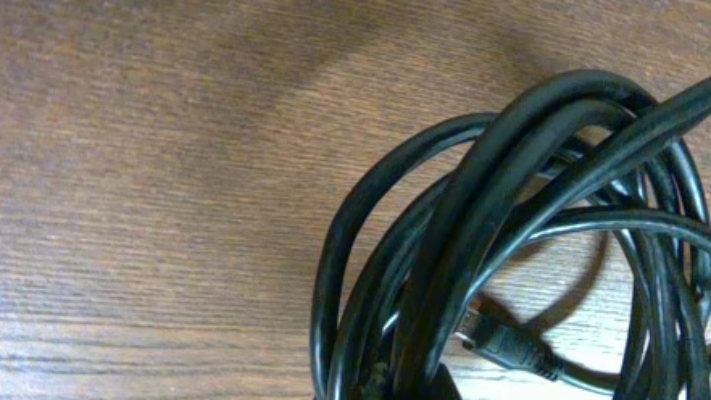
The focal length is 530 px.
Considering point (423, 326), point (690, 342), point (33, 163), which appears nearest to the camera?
point (423, 326)

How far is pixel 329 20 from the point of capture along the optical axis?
161 mm

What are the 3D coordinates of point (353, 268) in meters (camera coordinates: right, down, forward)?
(0.000, 0.023, 0.174)

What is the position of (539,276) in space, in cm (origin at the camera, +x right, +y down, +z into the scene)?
(6.5, 2.7, 17.7)

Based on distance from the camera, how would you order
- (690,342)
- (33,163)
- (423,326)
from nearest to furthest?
(423,326)
(690,342)
(33,163)

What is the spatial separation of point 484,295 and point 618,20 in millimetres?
102

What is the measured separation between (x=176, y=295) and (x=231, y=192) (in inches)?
1.52

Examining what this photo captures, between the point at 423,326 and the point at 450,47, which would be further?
the point at 450,47

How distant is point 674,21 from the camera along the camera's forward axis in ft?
0.533

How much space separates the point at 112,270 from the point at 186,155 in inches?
1.73

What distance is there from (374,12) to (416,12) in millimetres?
13

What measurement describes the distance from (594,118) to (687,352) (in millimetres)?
92

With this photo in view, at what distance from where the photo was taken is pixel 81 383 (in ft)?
0.594

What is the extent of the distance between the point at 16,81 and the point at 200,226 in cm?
6.6

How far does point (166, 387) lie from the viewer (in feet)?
0.597

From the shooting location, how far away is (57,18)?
0.527 feet

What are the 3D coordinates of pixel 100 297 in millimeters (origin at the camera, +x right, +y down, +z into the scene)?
(-80, 31, 176)

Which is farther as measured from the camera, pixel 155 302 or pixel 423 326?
pixel 155 302

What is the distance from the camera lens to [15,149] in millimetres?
167

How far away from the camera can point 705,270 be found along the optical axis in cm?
15.8

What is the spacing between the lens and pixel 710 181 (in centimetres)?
17.2

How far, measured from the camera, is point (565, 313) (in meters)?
0.180

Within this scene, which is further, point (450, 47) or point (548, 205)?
point (450, 47)
